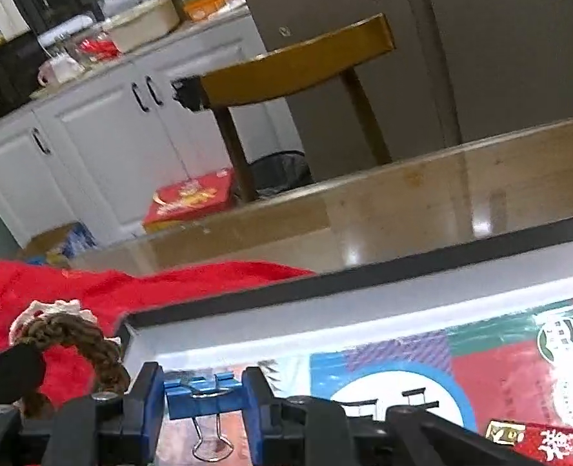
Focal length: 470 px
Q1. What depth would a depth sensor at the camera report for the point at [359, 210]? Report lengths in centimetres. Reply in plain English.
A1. Relative to the camera, the point at [359, 210] sits at a depth of 39.4 cm.

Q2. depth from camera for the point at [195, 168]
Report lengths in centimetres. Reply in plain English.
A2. The distance between the lens and the point at [195, 168] is 178.6 cm.

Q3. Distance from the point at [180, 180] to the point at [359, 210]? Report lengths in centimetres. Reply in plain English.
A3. The straight-line distance between the point at [359, 210] and the point at [180, 180] is 150.7 cm.

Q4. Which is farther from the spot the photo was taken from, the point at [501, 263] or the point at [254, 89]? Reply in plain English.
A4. Between the point at [501, 263] and the point at [254, 89], the more distant from the lens is the point at [254, 89].

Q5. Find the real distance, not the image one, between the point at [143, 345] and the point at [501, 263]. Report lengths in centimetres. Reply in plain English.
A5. The straight-line distance between the point at [143, 345] and the point at [501, 263] is 21.8 cm.

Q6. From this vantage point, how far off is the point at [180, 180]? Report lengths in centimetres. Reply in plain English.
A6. From the viewpoint of this photo, the point at [180, 180] is 181.5 cm away.

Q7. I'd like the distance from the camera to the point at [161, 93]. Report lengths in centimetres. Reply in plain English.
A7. The point at [161, 93] sits 161.4 cm from the camera.

